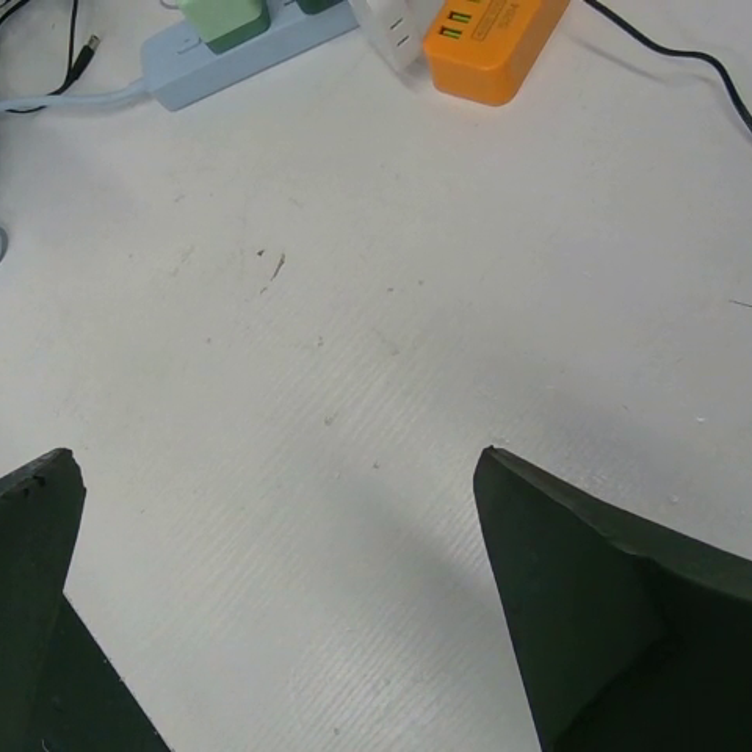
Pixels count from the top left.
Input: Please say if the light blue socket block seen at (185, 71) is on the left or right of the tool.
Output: left
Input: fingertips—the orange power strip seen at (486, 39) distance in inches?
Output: 10.9
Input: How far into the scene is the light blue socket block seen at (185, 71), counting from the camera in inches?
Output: 16.6
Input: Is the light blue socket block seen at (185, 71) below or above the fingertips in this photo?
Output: above
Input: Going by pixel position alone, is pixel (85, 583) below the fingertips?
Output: yes
